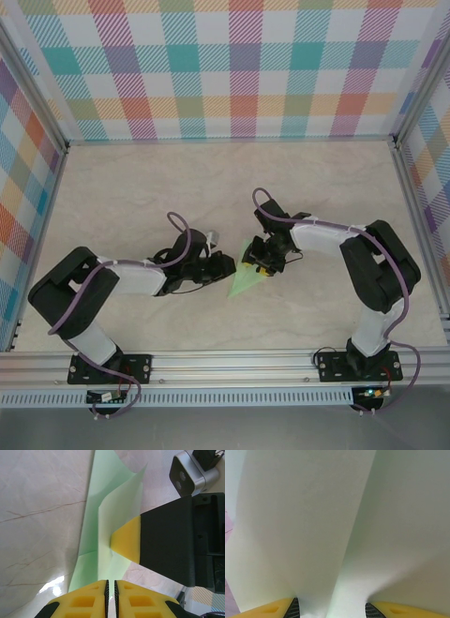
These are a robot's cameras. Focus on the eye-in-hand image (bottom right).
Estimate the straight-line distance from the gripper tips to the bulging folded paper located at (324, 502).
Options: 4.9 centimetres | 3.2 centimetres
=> 4.9 centimetres
